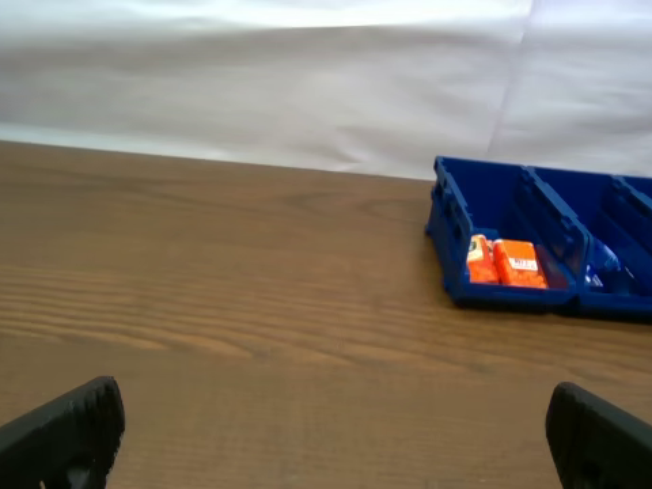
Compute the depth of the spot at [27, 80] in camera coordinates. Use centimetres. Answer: 54.5 cm.
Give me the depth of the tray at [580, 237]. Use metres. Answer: Looks like 0.354 m.
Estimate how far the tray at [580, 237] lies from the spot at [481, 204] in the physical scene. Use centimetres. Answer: approx 14.0 cm
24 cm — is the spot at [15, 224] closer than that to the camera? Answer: No.
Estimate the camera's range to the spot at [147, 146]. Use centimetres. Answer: About 58.6 cm from the camera.
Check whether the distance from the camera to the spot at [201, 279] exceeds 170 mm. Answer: Yes.
